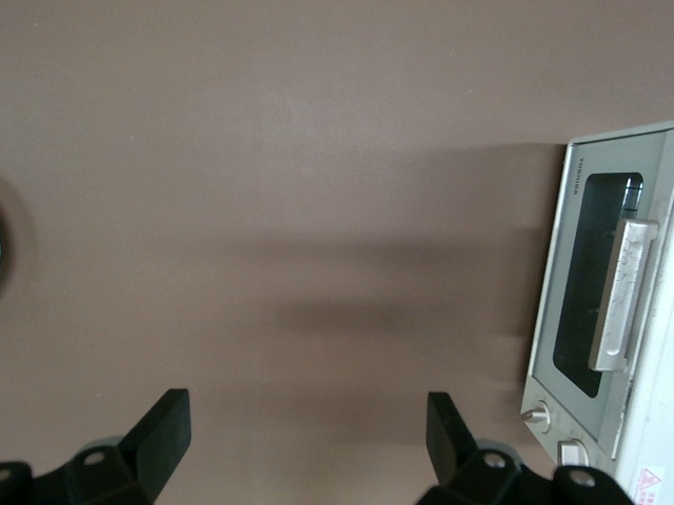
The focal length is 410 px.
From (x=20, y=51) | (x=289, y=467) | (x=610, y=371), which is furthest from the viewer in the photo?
(x=289, y=467)

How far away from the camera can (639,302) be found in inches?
13.34

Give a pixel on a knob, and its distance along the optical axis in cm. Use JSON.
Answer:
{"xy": [537, 416], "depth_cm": 47.4}

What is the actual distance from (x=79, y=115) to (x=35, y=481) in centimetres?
51.6

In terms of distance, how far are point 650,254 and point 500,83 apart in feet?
0.880

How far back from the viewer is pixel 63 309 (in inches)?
20.95

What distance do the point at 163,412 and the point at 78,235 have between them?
49.1 cm

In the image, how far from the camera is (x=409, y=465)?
58.0 centimetres

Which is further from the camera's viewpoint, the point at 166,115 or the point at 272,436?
the point at 272,436

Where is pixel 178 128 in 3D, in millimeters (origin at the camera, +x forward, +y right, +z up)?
(494, -200, 152)

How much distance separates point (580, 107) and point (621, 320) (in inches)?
11.27

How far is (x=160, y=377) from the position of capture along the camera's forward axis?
55.0 cm

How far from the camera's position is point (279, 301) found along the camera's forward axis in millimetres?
534

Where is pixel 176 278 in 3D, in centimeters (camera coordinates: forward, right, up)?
(52.7, -21.5, -3.3)

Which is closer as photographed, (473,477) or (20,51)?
(473,477)

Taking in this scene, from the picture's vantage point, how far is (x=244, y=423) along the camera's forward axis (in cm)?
56.4

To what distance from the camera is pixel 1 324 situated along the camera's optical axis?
534 millimetres

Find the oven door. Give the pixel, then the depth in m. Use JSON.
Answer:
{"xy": [589, 284], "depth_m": 0.417}

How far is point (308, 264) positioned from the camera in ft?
1.726
